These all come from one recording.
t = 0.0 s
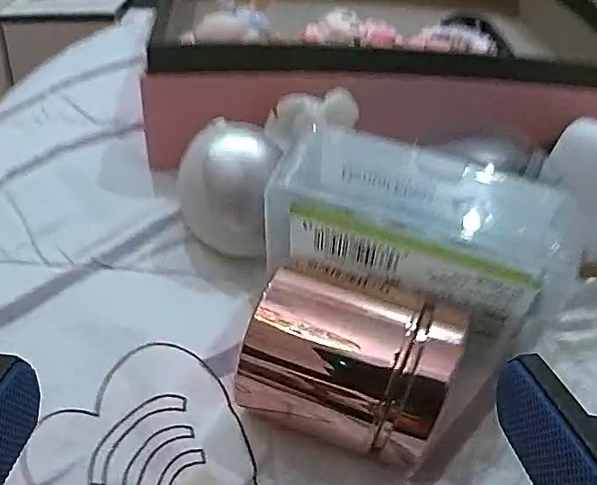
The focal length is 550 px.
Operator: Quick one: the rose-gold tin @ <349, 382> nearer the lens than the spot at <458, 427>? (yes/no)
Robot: Yes
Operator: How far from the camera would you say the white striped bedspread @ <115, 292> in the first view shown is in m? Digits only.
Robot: 0.179
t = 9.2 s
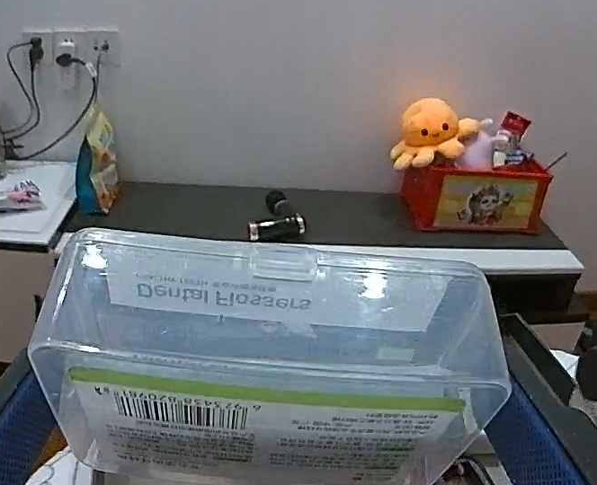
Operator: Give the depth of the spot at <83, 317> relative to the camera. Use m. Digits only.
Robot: 0.090
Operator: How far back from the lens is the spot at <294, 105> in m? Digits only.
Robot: 1.322
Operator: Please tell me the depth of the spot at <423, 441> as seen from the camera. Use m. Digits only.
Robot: 0.105
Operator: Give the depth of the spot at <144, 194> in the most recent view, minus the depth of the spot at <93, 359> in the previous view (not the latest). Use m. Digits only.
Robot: 1.159
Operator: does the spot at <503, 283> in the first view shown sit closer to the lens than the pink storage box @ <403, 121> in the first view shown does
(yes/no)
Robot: Yes
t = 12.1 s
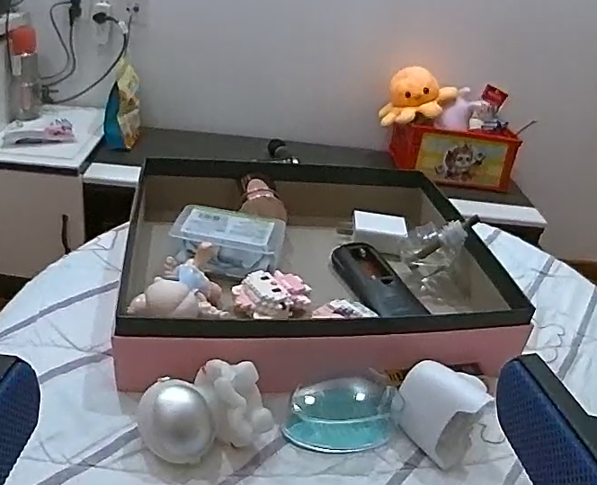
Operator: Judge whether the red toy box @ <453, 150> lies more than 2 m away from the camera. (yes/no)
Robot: No
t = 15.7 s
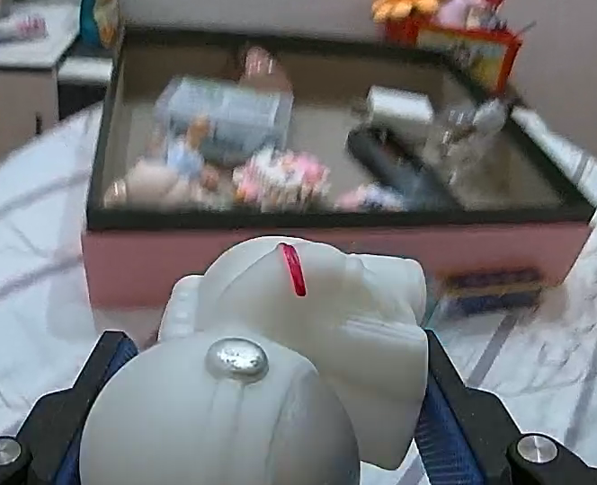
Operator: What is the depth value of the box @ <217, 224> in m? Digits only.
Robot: 0.240
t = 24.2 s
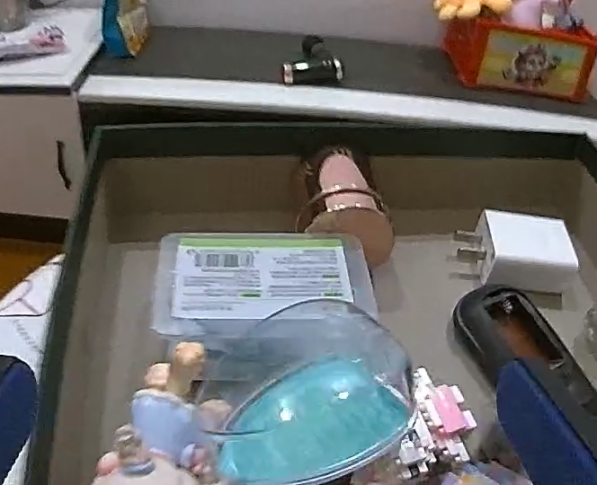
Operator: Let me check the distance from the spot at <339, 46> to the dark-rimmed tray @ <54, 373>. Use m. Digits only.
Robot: 1.203
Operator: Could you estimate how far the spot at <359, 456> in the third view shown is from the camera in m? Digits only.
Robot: 0.311
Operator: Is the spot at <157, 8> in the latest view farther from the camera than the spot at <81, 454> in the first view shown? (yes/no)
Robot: Yes
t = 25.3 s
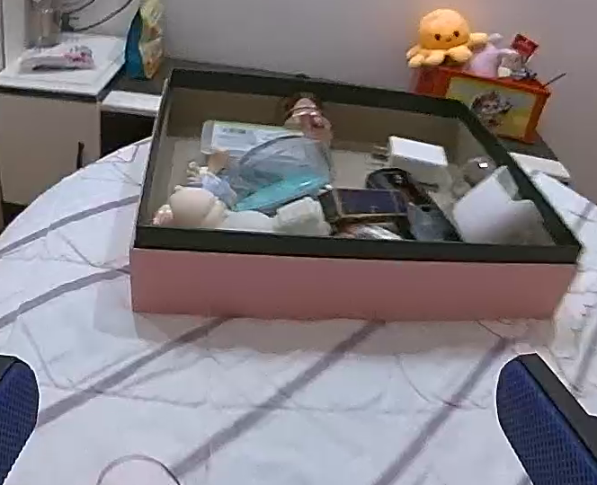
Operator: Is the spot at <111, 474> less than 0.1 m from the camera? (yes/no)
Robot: No
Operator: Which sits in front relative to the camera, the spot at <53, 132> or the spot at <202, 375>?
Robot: spot at <202, 375>
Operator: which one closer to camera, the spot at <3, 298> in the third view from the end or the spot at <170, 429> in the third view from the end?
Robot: spot at <170, 429> in the third view from the end
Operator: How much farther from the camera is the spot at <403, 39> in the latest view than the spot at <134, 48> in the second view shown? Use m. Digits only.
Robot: 0.246
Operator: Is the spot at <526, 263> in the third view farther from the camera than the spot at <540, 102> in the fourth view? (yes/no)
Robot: No
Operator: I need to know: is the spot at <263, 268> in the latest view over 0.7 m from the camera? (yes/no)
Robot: No
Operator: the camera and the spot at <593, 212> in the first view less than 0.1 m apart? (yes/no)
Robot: No
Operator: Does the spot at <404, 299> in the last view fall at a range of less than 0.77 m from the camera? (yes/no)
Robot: Yes
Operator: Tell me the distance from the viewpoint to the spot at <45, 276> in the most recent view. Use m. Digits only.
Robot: 0.307
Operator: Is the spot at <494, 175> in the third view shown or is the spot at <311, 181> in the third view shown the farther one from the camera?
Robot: spot at <494, 175> in the third view shown
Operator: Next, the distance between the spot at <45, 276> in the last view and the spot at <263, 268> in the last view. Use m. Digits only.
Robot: 0.133
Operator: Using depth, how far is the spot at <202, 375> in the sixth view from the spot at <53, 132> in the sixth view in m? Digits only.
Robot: 1.140
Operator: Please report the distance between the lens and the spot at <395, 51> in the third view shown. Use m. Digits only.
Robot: 1.485
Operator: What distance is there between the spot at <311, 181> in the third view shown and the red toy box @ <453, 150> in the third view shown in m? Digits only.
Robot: 0.981
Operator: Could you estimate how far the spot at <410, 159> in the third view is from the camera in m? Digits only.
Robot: 1.433
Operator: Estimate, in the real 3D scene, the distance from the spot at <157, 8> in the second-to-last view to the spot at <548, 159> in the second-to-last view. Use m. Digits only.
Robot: 1.166
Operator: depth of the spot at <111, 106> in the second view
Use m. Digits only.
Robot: 1.281
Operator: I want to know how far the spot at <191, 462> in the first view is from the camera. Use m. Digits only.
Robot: 0.139
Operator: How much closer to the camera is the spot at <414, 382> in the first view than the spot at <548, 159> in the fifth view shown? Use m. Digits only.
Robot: 0.177
